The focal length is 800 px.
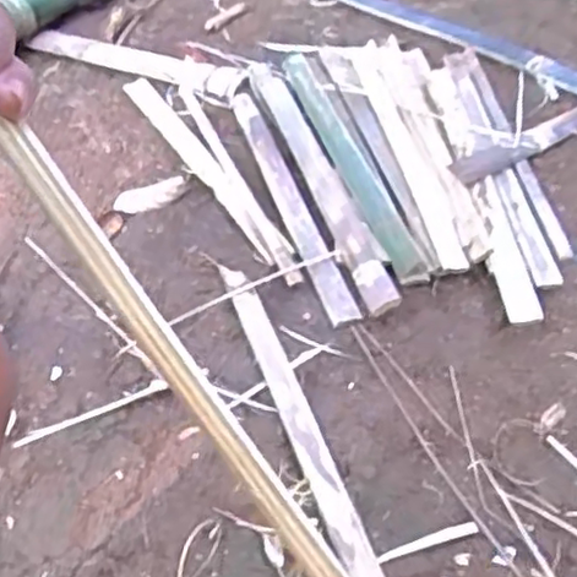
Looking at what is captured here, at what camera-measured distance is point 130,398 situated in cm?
70.8

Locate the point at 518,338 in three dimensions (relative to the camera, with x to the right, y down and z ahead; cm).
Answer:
(22.2, 4.8, 77.0)

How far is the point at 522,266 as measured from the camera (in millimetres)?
791

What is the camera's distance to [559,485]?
0.659 meters

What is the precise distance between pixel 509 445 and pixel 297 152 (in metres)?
0.420

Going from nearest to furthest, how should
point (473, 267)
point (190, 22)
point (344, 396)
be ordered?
point (344, 396)
point (473, 267)
point (190, 22)

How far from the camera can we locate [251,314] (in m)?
0.768

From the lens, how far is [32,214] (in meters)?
0.903

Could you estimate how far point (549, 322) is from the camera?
0.780 m

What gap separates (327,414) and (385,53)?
22.07 inches

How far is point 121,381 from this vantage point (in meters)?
0.723

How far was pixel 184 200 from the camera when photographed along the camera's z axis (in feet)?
2.960

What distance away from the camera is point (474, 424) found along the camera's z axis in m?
0.699

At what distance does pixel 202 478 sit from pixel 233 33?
0.757m

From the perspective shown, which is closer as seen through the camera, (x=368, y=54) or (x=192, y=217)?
(x=192, y=217)

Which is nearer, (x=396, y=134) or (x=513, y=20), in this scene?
(x=396, y=134)

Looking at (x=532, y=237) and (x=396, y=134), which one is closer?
(x=532, y=237)

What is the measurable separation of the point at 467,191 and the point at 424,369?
22.0 cm

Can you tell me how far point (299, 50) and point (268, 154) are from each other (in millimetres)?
217

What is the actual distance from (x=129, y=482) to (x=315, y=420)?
0.528 feet

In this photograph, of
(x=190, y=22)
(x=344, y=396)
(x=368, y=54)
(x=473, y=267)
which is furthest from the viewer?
(x=190, y=22)

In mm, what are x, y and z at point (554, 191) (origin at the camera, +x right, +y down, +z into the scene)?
(290, -106, 867)

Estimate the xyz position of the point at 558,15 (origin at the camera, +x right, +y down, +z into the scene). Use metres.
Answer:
(0.370, -0.375, 1.080)
